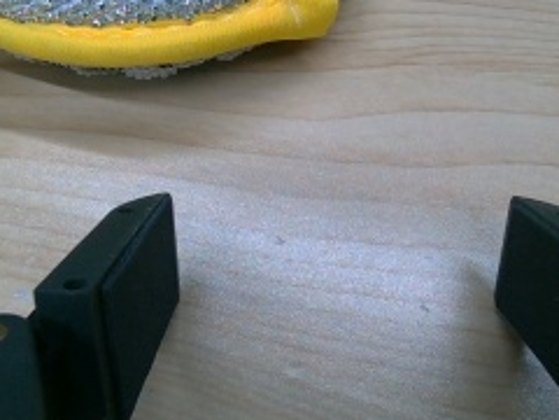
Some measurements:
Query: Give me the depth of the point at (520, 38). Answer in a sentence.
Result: Measured from the camera, the point at (520, 38) is 13.9 cm away.
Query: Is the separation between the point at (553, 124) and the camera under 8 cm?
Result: no
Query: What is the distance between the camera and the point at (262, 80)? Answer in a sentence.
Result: In this image, the depth of the point at (262, 80) is roughly 13.3 cm.
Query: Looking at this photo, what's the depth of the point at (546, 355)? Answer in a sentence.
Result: The distance from the camera to the point at (546, 355) is 7.6 cm.
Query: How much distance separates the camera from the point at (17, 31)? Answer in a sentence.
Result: The camera depth at the point at (17, 31) is 11.3 cm.
